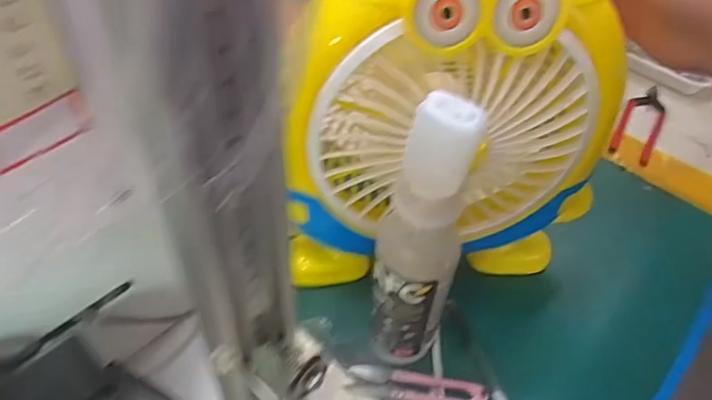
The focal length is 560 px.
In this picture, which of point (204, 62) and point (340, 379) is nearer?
point (204, 62)

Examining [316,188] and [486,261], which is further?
[486,261]

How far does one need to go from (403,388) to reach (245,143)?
0.968ft

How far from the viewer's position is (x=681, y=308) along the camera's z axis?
459 mm

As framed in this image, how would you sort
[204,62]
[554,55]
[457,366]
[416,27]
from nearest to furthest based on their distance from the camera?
[204,62]
[416,27]
[554,55]
[457,366]

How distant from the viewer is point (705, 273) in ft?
1.463

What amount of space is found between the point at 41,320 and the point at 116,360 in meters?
0.059

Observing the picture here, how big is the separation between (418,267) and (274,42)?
0.212 metres

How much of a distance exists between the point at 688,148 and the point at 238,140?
61.2 centimetres

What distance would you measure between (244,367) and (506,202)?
0.782ft

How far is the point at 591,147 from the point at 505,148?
0.069 metres

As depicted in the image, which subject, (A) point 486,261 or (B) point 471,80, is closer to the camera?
(B) point 471,80

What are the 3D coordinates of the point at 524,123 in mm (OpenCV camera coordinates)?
(109, -50, 359)

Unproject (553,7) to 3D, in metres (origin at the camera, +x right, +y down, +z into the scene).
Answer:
(0.107, -0.105, 0.302)

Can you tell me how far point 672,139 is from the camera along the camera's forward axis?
2.089 ft

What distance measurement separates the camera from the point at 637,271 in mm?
474

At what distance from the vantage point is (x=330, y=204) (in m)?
0.396

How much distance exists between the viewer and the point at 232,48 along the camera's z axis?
0.455 ft

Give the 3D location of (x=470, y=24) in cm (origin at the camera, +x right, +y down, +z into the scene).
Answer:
(6.3, -9.6, 30.3)

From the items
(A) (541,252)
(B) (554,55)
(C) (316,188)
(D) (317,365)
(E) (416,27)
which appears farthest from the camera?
(A) (541,252)

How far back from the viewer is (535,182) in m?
0.401

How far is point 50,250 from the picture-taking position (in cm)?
37.6

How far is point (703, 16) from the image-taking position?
345 millimetres
